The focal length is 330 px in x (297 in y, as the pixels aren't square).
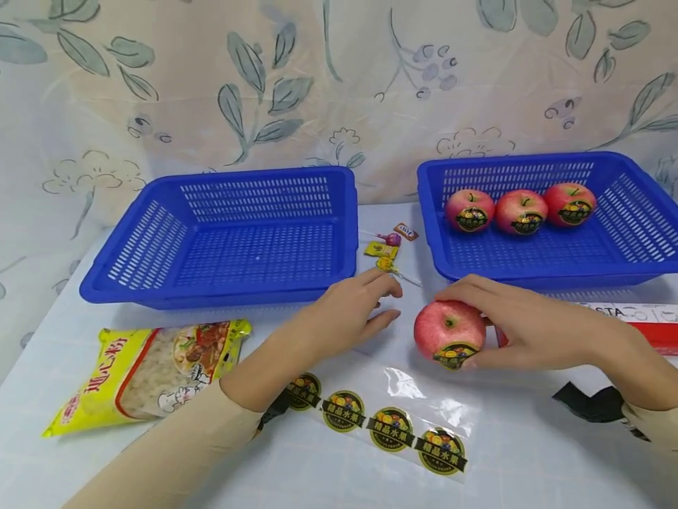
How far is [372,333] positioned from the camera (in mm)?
381

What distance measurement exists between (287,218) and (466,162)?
339 mm

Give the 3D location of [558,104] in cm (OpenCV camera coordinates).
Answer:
(32.8, -25.0, 46.3)

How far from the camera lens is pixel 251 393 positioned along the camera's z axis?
0.32 meters

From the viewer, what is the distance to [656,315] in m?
0.39

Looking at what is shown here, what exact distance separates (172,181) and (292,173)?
20.3 centimetres

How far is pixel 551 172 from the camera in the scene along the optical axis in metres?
0.54

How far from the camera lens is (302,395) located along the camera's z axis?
416 mm

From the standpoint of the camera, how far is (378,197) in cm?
64.3

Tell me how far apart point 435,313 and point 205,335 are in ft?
0.98

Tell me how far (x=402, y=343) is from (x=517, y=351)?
0.583 ft

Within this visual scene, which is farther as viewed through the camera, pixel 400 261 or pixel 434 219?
pixel 400 261

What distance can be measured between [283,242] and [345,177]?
16.9 centimetres

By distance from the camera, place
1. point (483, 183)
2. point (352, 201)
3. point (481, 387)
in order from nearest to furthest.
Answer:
1. point (481, 387)
2. point (352, 201)
3. point (483, 183)

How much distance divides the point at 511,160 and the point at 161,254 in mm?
612

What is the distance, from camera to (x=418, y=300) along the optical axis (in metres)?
0.48

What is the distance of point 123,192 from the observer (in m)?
0.62

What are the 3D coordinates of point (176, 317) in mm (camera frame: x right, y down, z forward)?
(-242, 106, 531)

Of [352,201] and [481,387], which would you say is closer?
[481,387]

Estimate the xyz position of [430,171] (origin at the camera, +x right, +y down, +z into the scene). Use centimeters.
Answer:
(14.9, -15.0, 52.5)

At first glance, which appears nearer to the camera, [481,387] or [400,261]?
[481,387]

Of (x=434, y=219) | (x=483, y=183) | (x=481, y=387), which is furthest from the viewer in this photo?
(x=483, y=183)

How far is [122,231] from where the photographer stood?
1.692ft
